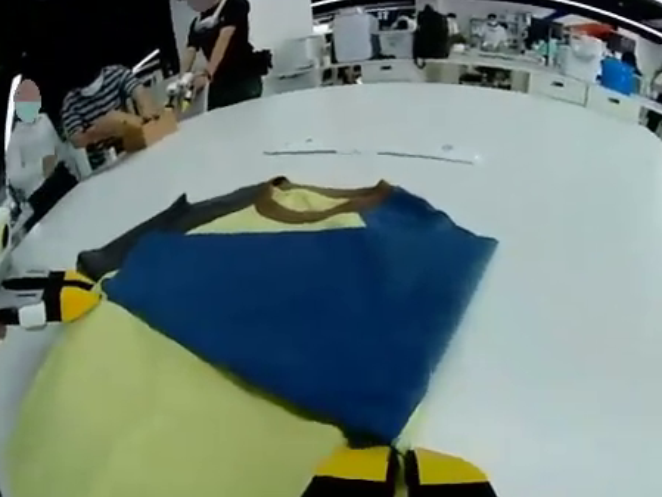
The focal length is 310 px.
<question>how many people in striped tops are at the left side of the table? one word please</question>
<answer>one</answer>
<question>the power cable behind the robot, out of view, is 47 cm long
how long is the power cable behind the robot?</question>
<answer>the power cable behind the robot is 47 cm long.</answer>
<question>Where along the depth axis is the collar at (328, 199), counting from the camera in cm? A rough figure will do. Answer in a sentence.</question>
<answer>Seen from the camera, the collar at (328, 199) lies at a depth of 27 cm.</answer>
<question>distance from camera to the spot at (372, 154) in cm? A rough figure will do. Answer in a sentence.</question>
<answer>Measured from the camera, the spot at (372, 154) is 36 cm away.</answer>
<question>the point at (288, 326) further than 30 cm from cam
Reply YES or NO.</question>
<answer>NO.</answer>
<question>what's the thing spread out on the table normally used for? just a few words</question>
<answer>wearing on the upper body</answer>
<question>The blue panel at (304, 310) is how far from the camera in cm? A rough figure will do. Answer in a sentence.</question>
<answer>The camera sees the blue panel at (304, 310) at a depth of 17 cm.</answer>
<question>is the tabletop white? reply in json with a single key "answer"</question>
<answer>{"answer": "yes"}</answer>
